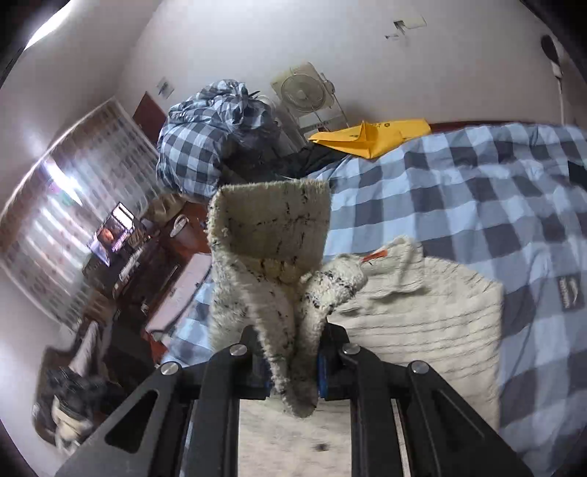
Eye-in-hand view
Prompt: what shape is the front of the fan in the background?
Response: round

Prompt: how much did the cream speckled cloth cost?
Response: can't tell from a photo

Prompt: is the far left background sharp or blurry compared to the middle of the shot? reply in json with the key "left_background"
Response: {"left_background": "blurry"}

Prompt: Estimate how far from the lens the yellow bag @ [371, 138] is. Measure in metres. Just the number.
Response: 0.71

